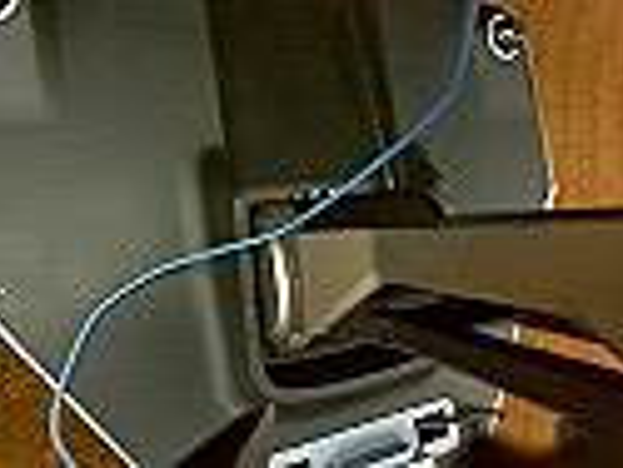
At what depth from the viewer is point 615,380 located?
15.6 centimetres

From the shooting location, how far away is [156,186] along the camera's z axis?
0.39 metres

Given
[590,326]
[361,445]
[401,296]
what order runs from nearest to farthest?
[590,326]
[401,296]
[361,445]

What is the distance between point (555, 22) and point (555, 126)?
236mm

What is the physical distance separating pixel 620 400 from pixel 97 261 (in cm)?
36.0

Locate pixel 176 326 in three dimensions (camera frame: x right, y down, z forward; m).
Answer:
(-0.113, 0.078, 0.388)

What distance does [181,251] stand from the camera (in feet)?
1.28

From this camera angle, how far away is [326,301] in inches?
12.12

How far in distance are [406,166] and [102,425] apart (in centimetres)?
37.3

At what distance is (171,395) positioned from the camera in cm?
38.6

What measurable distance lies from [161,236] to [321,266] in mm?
157

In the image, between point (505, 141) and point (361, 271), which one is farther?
point (505, 141)

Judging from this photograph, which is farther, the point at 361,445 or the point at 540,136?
the point at 540,136

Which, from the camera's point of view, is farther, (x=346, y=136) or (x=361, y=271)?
(x=346, y=136)

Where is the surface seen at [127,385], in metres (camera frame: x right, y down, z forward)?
(-0.149, 0.124, 0.375)

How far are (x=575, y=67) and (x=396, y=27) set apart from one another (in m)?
0.74

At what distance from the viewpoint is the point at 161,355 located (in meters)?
0.38

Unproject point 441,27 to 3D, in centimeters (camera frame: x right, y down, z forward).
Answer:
(15.4, -24.5, 52.8)

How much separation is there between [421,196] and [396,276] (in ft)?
0.55

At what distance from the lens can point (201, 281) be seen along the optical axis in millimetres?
391

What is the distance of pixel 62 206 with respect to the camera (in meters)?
0.37

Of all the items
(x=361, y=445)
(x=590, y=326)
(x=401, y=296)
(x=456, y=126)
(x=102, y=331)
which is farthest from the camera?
(x=456, y=126)

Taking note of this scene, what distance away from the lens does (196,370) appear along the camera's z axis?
1.287 ft
